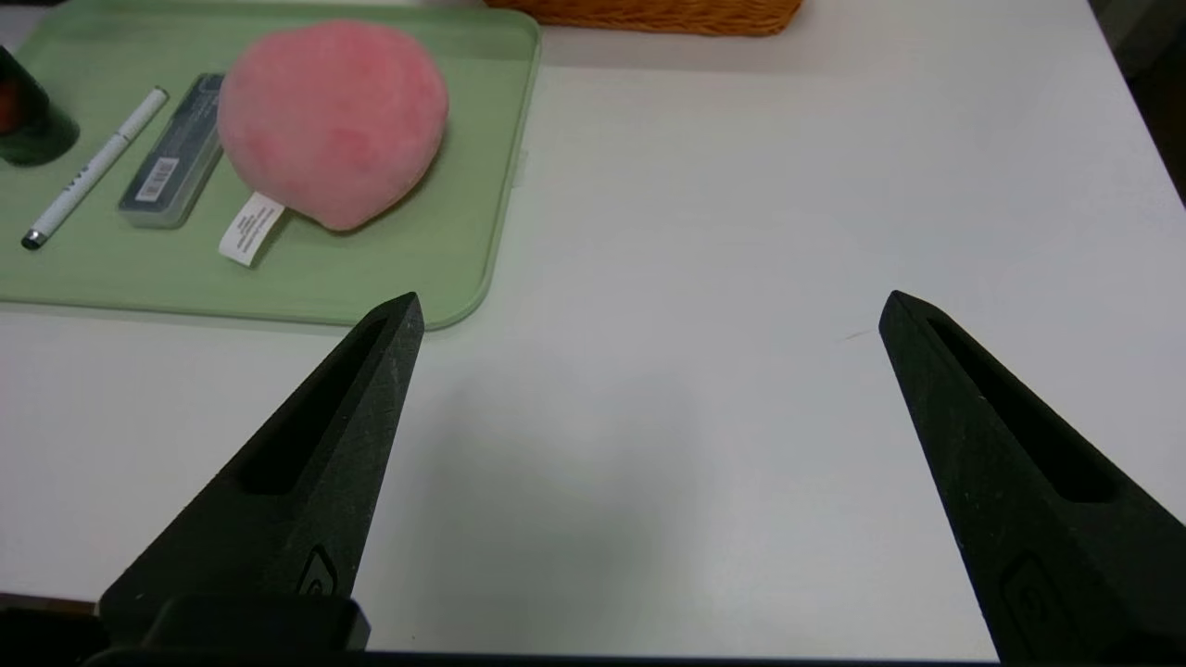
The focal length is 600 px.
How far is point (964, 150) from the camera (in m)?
0.377
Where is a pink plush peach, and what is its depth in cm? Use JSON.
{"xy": [335, 95], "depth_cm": 30.3}
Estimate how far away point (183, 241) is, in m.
0.357
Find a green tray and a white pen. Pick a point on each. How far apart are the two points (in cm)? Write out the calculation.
Green tray: at (113, 47), depth: about 44.6 cm
White pen: at (108, 154), depth: about 38.5 cm
Offset across the image: about 10.9 cm
Depth offset = 44.6 - 38.5 = 6.1 cm
Straight-line distance = sqrt(offset across the image^2 + depth offset^2) = sqrt(10.9^2 + 6.1^2) = 12.5 cm
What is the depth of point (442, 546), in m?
0.272
